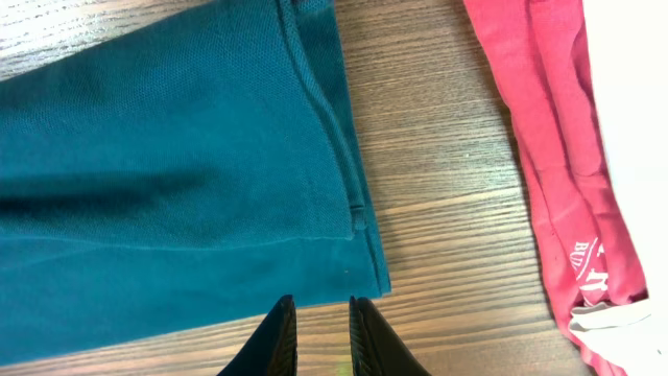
How far forward, along the gripper's axis, is the cloth near 186,210 from the tips of the jaws?
(a) 8.5cm
(b) 4.0cm
(c) 2.7cm
(d) 5.8cm

a

Which way must you shift to be aligned with the cloth near 186,210: left or right?
(a) left
(b) right

a

